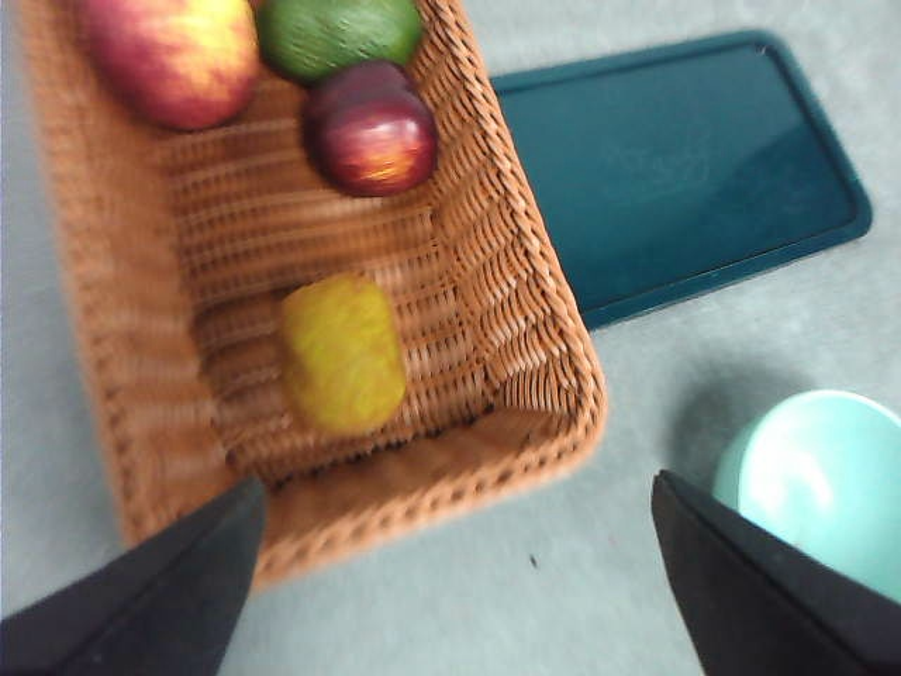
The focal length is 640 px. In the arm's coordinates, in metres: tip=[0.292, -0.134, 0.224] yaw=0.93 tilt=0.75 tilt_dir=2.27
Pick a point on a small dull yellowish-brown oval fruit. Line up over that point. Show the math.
Small dull yellowish-brown oval fruit: pixel (345, 376)
Where the gripper would land: (394, 540)
Error right in the picture ~ -0.022 m
Error up in the picture ~ 0.065 m
Picture right, in the arm's axes = (cos(yaw), sin(yaw)) = (cos(0.93), sin(0.93)) = (0.598, 0.802)
Picture up, in the arm's axes = (-sin(yaw), cos(yaw)) = (-0.802, 0.598)
Move = error right * picture right + error up * picture up = -0.022 * (0.598, 0.802) + 0.065 * (-0.802, 0.598) = (-0.065, 0.021) m
Goal = tip + move = (0.292, -0.134) + (-0.065, 0.021) = (0.227, -0.113) m
Distance to move = sqrt((-0.065)**2 + 0.021**2) = 0.068 m
Lined up before moving (within 0.02 m)? 0.068 >= 0.02, so no
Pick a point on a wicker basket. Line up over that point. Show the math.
Wicker basket: pixel (186, 231)
Where the gripper would land: (394, 540)
Error right in the picture ~ -0.102 m
Error up in the picture ~ 0.146 m
Picture right, in the arm's axes = (cos(yaw), sin(yaw)) = (cos(0.93), sin(0.93)) = (0.598, 0.802)
Picture up, in the arm's axes = (-sin(yaw), cos(yaw)) = (-0.802, 0.598)
Move = error right * picture right + error up * picture up = -0.102 * (0.598, 0.802) + 0.146 * (-0.802, 0.598) = (-0.178, 0.006) m
Goal = tip + move = (0.292, -0.134) + (-0.178, 0.006) = (0.114, -0.128) m
Distance to move = sqrt((-0.178)**2 + 0.006**2) = 0.178 m
Lined up before moving (within 0.02 m)? 0.178 >= 0.02, so no
